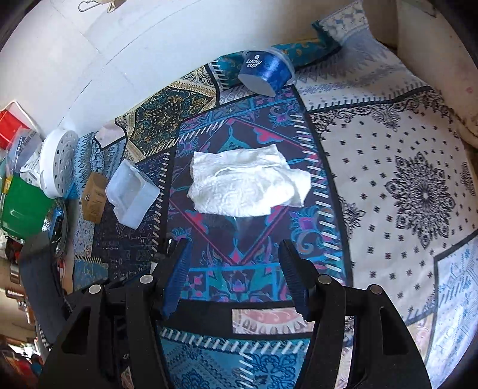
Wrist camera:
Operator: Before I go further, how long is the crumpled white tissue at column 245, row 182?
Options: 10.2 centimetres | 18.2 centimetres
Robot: 10.2 centimetres
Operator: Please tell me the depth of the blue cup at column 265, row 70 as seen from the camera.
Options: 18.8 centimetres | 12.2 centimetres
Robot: 18.8 centimetres
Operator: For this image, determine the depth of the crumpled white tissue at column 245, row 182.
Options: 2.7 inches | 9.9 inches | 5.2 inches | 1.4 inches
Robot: 5.2 inches
